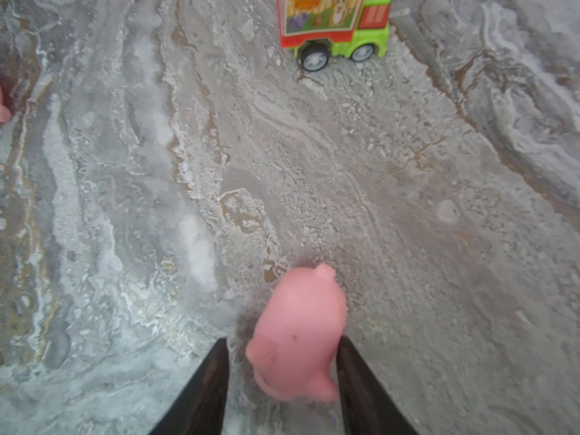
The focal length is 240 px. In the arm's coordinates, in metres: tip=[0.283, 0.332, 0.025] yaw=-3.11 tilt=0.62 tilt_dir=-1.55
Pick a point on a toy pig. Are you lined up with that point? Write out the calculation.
Toy pig: at (292, 346)
Going straight down, the gripper lands at: (281, 352)
Offset right in the picture ~ 0.004 m
Offset up in the picture ~ 0.006 m
Picture right, in the arm's axes = (cos(yaw), sin(yaw)) = (cos(-3.11), sin(-3.11)) = (-1.000, -0.032)
Picture up, in the arm's axes = (-sin(yaw), cos(yaw)) = (0.032, -1.000)
Move = offset right * picture right + offset up * picture up = 0.004 * (-1.000, -0.032) + 0.006 * (0.032, -1.000) = (-0.004, -0.006) m
Target = tip + move = (0.283, 0.332) + (-0.004, -0.006) = (0.279, 0.326) m
Distance to move = sqrt((-0.004)**2 + (-0.006)**2) = 0.007 m
Lined up (within 0.02 m)? 0.007 < 0.02, so yes
